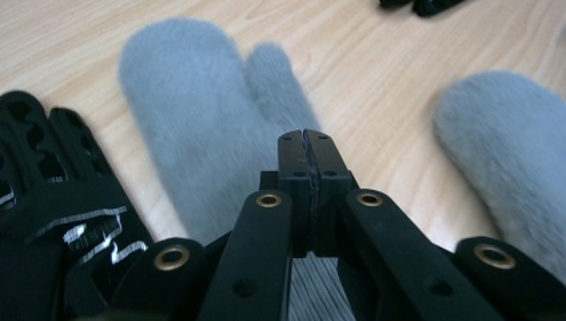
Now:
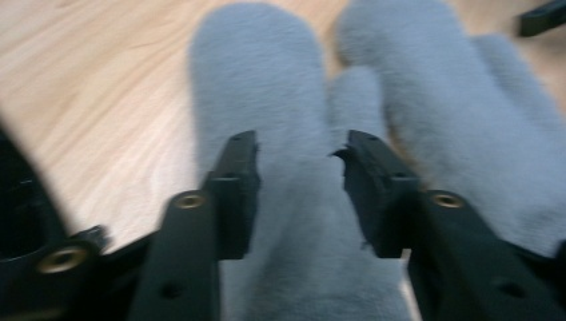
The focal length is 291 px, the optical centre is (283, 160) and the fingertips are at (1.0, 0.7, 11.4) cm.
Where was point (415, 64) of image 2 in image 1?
[535, 173]
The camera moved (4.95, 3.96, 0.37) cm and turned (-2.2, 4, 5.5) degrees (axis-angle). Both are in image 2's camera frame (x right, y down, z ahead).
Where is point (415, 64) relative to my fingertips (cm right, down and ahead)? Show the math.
Same point in image 1: (535, 173)
Lens distortion: small
With the camera's turn undone = (535, 173) rotated by (2.2, -4, -5.5) degrees = (501, 139)
Disparity in x = 501 - 415 = 86 px
Pixels from centre = 501 - 283 = 218 px
Depth = (focal length * move right - pixels from centre * move ahead) / disparity = (291 * 4.95 - 218 * 0.37) / 86 = (1440.45 - 80.66) / 86 = 1359.79 / 86 = 15.8 cm
Right of the camera = (x - centre x) * depth / focal length = (415 - 283) * 15.8 / 291 = 7.2 cm
Down from the camera = (y - centre y) * depth / focal length = (64 - 160) * 15.8 / 291 = -5.2 cm
From the fingertips = (right, down, depth) - fingertips = (7.2, -5.2, 15.8) - (1.0, 0.7, 11.4) = (6.2, -5.9, 4.4) cm
Between the fingers? no
